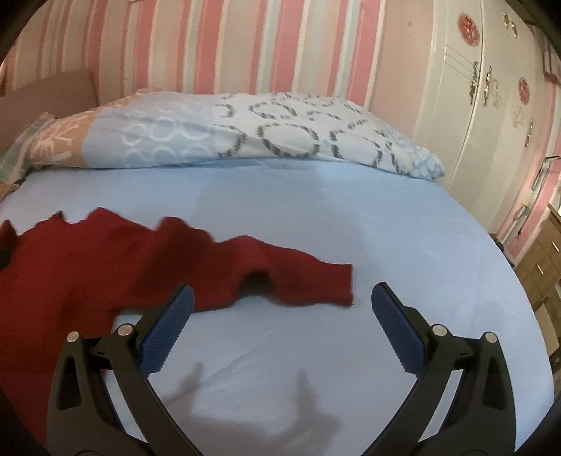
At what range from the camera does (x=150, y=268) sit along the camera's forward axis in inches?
9.22

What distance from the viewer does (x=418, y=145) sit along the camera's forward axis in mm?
865

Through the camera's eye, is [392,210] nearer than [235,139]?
Yes

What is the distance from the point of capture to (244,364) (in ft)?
0.628

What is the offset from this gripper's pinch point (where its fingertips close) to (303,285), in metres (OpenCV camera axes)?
(0.027, 0.039, 0.132)

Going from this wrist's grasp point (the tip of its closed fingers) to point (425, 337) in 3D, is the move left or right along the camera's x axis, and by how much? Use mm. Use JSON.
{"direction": "right", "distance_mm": 55}

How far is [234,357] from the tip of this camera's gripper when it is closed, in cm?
13.5

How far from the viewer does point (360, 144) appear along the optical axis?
1.879ft

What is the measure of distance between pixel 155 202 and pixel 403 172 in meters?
0.706

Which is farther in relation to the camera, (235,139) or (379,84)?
(379,84)

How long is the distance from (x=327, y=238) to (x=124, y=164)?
59.3 centimetres

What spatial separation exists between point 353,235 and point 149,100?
87.2 centimetres

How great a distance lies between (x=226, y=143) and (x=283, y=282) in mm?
405

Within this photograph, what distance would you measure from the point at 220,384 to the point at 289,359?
80 mm

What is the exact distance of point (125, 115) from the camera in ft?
1.611

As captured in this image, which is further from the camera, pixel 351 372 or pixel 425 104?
pixel 425 104

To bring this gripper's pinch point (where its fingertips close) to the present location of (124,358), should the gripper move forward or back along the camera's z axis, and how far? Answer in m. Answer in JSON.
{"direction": "back", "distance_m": 0.081}

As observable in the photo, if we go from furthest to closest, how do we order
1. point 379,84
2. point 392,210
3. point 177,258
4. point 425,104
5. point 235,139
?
point 379,84, point 425,104, point 235,139, point 392,210, point 177,258

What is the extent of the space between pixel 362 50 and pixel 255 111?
1124mm

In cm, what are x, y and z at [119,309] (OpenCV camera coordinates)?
(-20.6, 10.9, 20.3)

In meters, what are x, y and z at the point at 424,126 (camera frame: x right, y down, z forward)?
(0.702, -0.480, 0.806)

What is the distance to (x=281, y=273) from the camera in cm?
25.6

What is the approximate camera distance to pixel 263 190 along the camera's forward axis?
457 mm

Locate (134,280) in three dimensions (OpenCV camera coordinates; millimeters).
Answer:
(-187, 71, 223)

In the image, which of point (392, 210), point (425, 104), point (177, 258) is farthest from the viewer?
point (425, 104)

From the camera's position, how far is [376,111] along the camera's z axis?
47.70 inches

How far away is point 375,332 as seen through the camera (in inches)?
9.06
